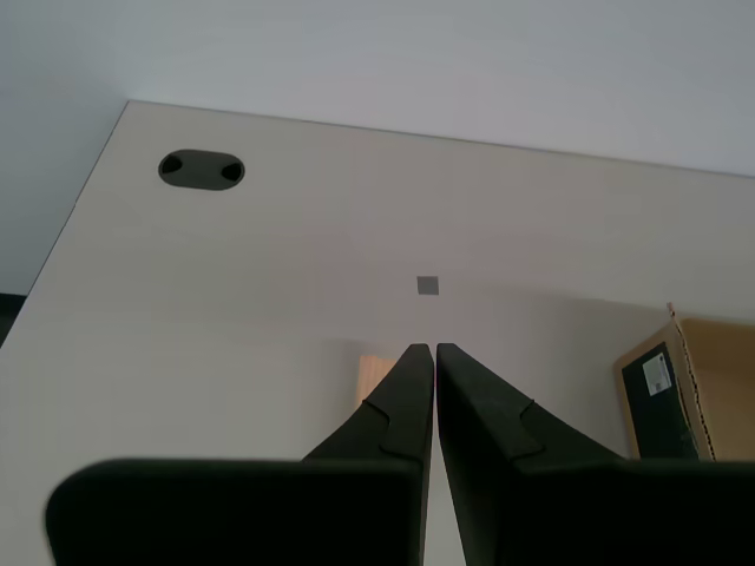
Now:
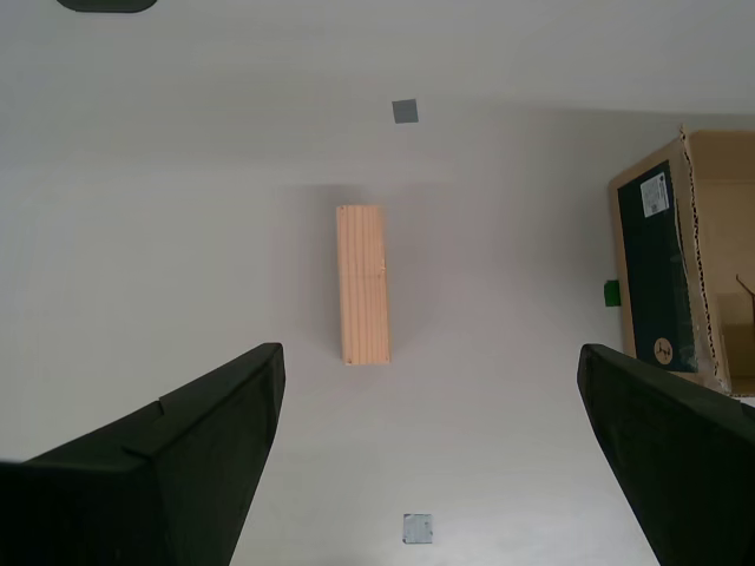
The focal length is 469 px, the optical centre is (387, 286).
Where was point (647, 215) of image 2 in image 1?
[651, 393]
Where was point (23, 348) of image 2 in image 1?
[25, 464]
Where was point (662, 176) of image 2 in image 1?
[661, 356]
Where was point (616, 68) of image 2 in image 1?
[611, 269]
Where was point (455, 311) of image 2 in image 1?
hidden
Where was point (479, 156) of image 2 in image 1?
[492, 329]
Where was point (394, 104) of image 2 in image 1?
[419, 278]
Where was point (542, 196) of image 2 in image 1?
[550, 370]
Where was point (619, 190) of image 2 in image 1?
[623, 370]
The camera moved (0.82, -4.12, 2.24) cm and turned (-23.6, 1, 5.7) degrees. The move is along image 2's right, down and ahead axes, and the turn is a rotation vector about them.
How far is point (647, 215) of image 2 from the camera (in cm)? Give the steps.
Same point in image 1: (651, 393)
Lens distortion: small
With the camera's turn undone = (651, 393) rotated by (23.6, -1, -5.7) degrees = (641, 171)
Disparity in y = 171 - 215 = -44 px
Pixels from centre = 171 - 286 = -115 px
Depth = (focal length × move down - pixels from centre × move ahead) / disparity = (469 × (-4.12) - (-115) × 2.24) / (-44) = (-1932.28 - (-257.6)) / (-44) = -1674.68 / (-44) = 38.1 cm
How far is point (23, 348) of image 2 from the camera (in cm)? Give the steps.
Same point in image 1: (25, 464)
Lens distortion: small
With the camera's turn undone = (25, 464) rotated by (23.6, -1, -5.7) degrees = (50, 297)
Disparity in y = 297 - 348 = -51 px
Pixels from centre = 297 - 286 = 11 px
Depth = (focal length × move down - pixels from centre × move ahead) / disparity = (469 × (-4.12) - 11 × 2.24) / (-51) = (-1932.28 - 24.64) / (-51) = -1956.92 / (-51) = 38.4 cm
